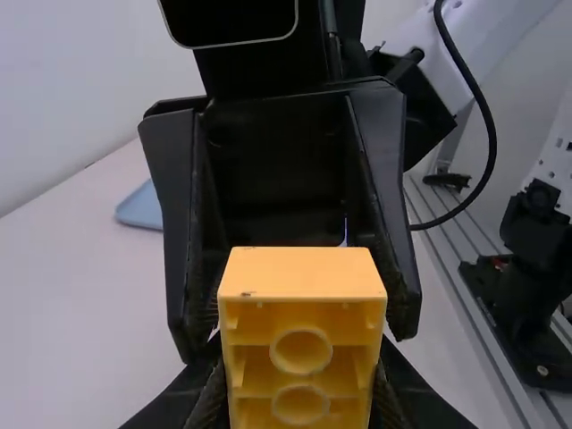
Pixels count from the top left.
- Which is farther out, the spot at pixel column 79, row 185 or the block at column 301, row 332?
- The spot at pixel column 79, row 185
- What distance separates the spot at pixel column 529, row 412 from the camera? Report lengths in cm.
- Approximately 34.9cm
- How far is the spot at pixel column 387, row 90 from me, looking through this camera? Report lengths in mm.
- Approximately 119mm
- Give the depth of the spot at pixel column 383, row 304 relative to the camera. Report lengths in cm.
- Approximately 6.5cm
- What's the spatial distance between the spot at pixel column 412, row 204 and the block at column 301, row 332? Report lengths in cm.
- Approximately 71.3cm
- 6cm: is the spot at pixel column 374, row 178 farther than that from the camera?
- Yep
